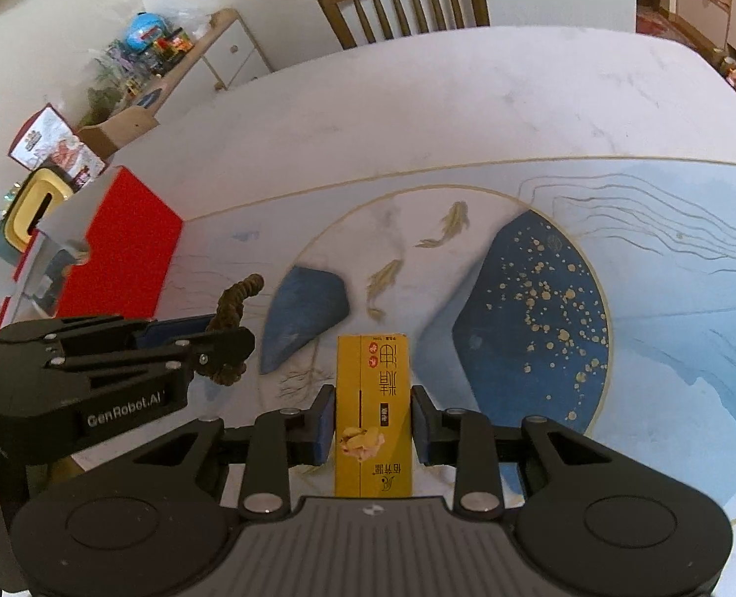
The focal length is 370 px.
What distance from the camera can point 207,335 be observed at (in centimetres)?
17.5

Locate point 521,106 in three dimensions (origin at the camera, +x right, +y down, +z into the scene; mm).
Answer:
(144, -183, 294)

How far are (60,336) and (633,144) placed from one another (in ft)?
1.409

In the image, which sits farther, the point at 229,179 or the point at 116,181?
the point at 229,179

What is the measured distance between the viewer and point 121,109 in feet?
2.293

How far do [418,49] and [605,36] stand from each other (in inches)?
10.21

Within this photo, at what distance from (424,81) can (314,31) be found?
0.870m

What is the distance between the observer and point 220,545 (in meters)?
0.043

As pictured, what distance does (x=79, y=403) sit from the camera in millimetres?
91

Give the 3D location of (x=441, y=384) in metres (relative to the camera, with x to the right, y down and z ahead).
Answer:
(0.043, 0.051, 0.212)

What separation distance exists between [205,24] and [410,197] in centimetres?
104.6

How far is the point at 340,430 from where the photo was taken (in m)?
0.121

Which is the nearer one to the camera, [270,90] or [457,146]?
[457,146]

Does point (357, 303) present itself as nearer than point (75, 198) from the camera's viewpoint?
Yes

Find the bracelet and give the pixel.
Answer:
(233, 313)

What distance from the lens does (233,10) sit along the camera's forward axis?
2.739ft

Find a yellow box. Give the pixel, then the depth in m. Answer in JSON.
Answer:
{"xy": [373, 416], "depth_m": 0.123}

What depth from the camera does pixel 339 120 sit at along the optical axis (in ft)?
1.204

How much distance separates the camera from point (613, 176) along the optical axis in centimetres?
23.3
